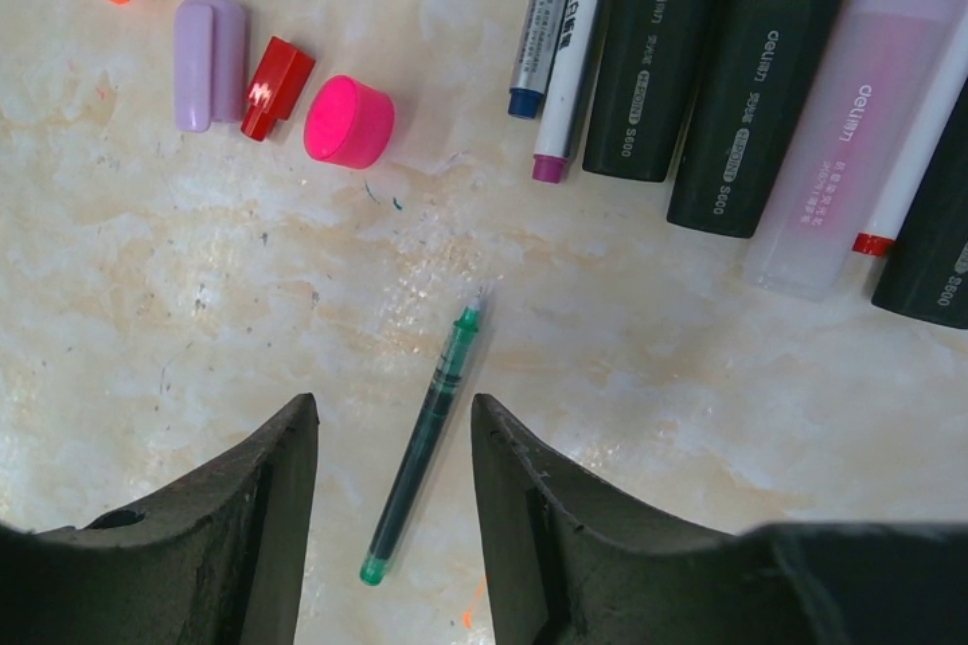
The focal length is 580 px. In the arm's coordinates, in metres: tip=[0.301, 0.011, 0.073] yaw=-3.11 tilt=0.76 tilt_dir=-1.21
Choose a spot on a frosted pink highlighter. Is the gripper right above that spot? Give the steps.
Frosted pink highlighter: pixel (842, 148)
Spot straight below the gripper: (442, 362)
Gap right in the image ≈ 0.109 m
Gap up in the image ≈ 0.067 m
Image right, in the arm's axes = (cos(yaw), sin(yaw)) = (cos(-3.11), sin(-3.11)) = (-1.000, -0.032)
Image up, in the arm's axes = (-sin(yaw), cos(yaw)) = (0.032, -1.000)
Move = gap right × image right + gap up × image up = 0.109 × (-1.000, -0.032) + 0.067 × (0.032, -1.000) = (-0.107, -0.070) m
Target = tip + move = (0.301, 0.011) + (-0.107, -0.070) = (0.194, -0.059) m
Length of the move = √((-0.107)² + (-0.070)²) = 0.128 m
Lined up (within 0.02 m)? 0.128 ≥ 0.02, so no
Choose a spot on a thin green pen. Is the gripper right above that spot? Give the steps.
Thin green pen: pixel (422, 444)
Spot straight below the gripper: (442, 362)
Gap right in the image ≈ -0.007 m
Gap up in the image ≈ -0.031 m
Image right, in the arm's axes = (cos(yaw), sin(yaw)) = (cos(-3.11), sin(-3.11)) = (-1.000, -0.032)
Image up, in the arm's axes = (-sin(yaw), cos(yaw)) = (0.032, -1.000)
Move = gap right × image right + gap up × image up = -0.007 × (-1.000, -0.032) + (-0.031) × (0.032, -1.000) = (0.006, 0.031) m
Target = tip + move = (0.301, 0.011) + (0.006, 0.031) = (0.307, 0.042) m
Length of the move = √(0.006² + 0.031²) = 0.032 m
Lined up (within 0.02 m)? 0.032 ≥ 0.02, so no
